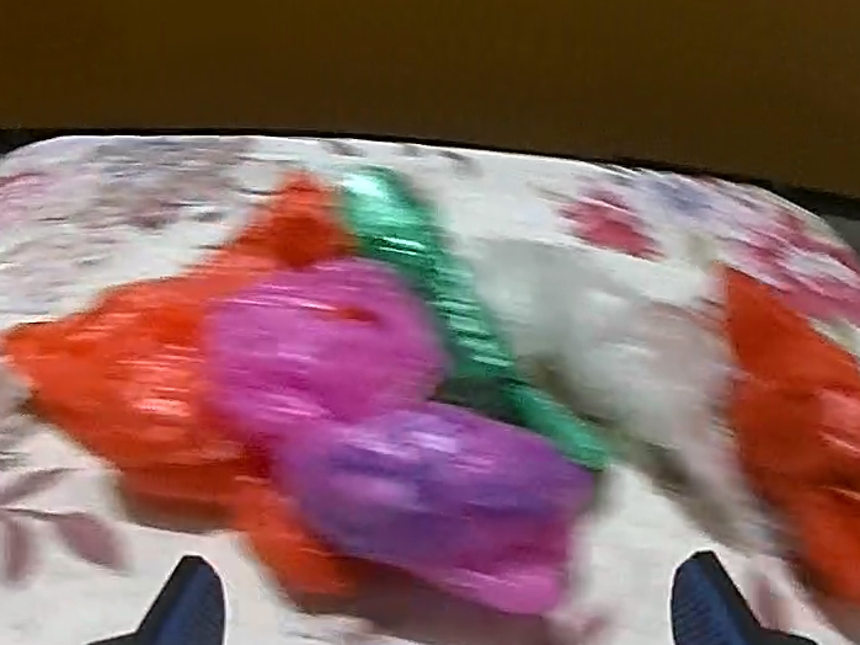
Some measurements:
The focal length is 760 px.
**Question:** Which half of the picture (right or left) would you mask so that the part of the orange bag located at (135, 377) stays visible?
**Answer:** right

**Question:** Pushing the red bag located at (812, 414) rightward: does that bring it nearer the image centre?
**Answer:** no

